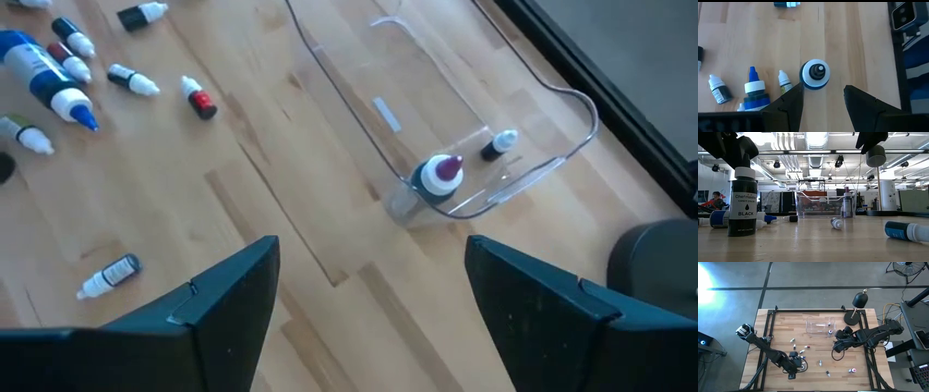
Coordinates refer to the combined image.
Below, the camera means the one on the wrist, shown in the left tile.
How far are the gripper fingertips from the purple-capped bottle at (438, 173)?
15.5 cm

